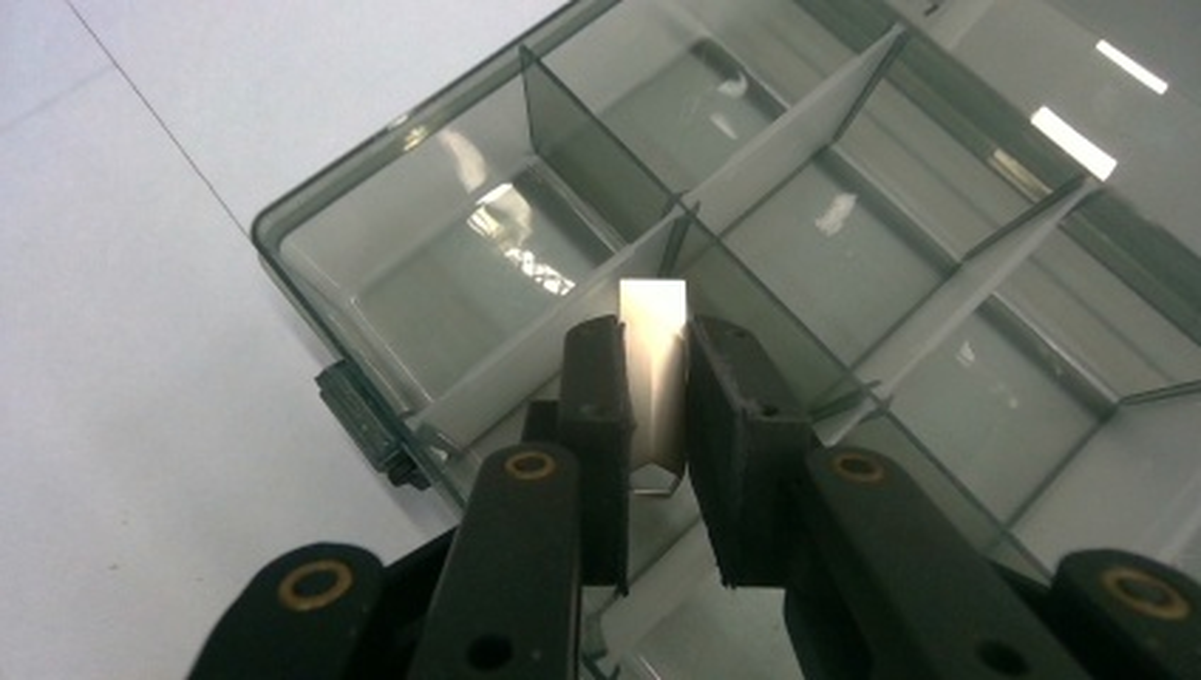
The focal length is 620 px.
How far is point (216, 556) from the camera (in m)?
0.135
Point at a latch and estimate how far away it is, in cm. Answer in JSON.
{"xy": [366, 423], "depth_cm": 11.3}
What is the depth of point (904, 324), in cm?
14.9
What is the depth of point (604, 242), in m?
0.156
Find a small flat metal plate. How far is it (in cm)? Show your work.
Position in the image: (652, 355)
Edge pixels: (654, 279), (654, 463)
Apparent span = 463 - 279 = 184 px
Actual span ≈ 2.8 cm
Distance = focal length * actual span / apparent span = 620 * 2.8 / 184 = 9.4 cm
